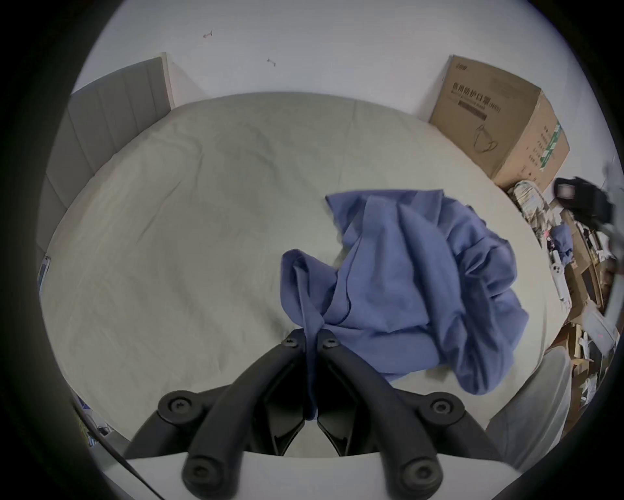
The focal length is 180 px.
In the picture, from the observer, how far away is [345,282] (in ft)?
0.555

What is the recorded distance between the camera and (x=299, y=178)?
0.861 feet

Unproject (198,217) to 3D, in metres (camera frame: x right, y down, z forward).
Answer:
(-0.146, -0.043, 0.206)

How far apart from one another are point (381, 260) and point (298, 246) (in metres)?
0.088

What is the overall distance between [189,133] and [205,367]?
53.3 cm

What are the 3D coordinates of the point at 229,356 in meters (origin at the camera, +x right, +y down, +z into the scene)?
(-0.071, 0.091, 0.132)

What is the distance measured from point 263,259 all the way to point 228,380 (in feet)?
0.399

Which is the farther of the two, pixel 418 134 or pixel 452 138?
pixel 452 138

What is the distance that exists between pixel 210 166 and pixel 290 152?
146 mm

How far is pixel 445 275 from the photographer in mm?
172

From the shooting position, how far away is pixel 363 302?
0.162 meters

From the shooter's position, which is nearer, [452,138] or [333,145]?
[333,145]

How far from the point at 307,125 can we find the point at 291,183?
0.261m

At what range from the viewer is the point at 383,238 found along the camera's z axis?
18.7 cm

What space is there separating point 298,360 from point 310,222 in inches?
6.48

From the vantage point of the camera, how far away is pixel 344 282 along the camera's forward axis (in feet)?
0.553

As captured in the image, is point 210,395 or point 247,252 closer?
point 210,395

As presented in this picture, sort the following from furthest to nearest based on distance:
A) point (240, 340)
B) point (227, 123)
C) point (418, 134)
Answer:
point (418, 134) → point (227, 123) → point (240, 340)

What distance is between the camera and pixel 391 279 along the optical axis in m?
0.173

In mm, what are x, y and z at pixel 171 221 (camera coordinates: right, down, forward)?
(-188, -39, 198)

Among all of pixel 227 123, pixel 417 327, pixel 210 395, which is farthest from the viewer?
pixel 227 123

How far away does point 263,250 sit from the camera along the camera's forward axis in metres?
0.191

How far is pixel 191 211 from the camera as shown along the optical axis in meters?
0.211
